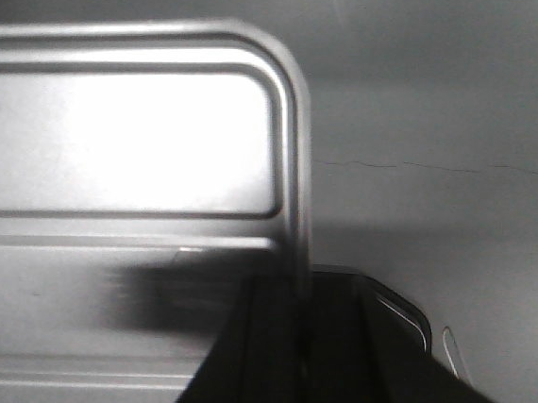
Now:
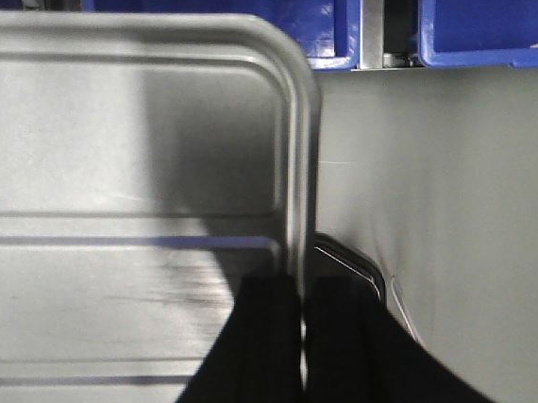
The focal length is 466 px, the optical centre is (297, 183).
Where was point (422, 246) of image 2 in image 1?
[478, 298]
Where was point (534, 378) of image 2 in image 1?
out of view
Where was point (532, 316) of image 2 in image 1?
out of view
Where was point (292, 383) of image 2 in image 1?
on the gripper
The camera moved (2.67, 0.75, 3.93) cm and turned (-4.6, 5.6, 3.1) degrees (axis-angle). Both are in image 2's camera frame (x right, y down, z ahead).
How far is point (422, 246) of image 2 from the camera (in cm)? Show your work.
In image 1: (478, 298)
Lens distortion: small
With the camera's turn undone = (478, 298) rotated by (4.6, -5.6, -3.1) degrees = (430, 248)
Shift in x = 430 - 422 = 8 px, too small to triangulate
Depth by eye ≈ 93.7 cm
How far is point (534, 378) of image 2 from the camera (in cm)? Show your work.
In image 1: out of view, so can't triangulate
Depth by eye ≈ 94.5 cm
